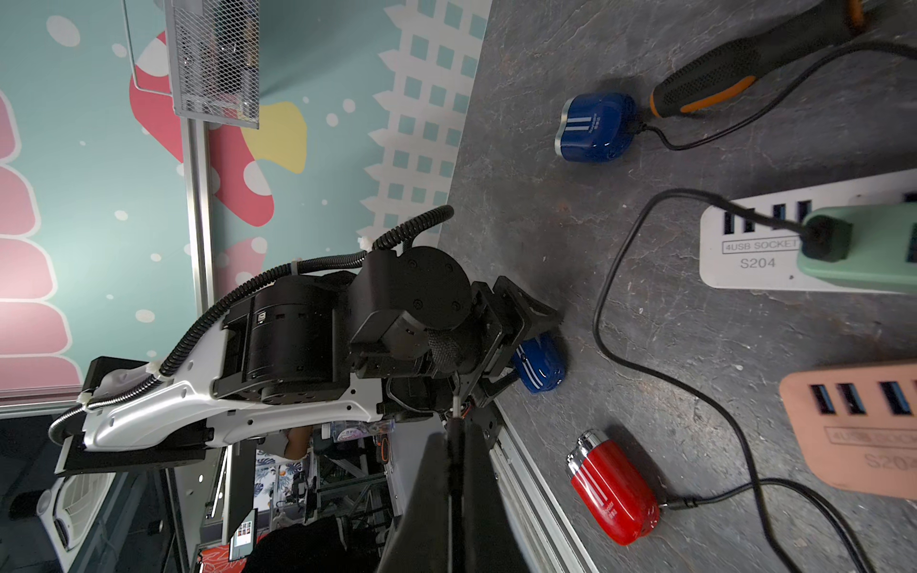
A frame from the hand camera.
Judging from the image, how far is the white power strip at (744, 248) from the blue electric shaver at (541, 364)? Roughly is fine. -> 19 cm.
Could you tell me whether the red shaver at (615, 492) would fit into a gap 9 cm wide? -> Yes.
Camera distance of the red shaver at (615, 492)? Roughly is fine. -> 25 cm.
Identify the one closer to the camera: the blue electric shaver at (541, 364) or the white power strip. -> The white power strip.
